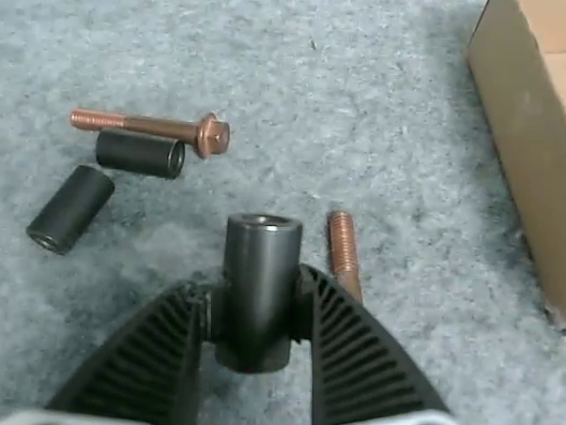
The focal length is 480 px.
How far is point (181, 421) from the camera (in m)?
0.085
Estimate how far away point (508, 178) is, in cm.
20.9
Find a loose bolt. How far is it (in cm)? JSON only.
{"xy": [345, 252], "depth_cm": 18.7}
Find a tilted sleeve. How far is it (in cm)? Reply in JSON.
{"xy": [71, 208], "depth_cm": 18.9}
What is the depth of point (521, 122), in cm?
19.8
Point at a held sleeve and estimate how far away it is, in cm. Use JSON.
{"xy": [262, 248], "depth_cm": 11.9}
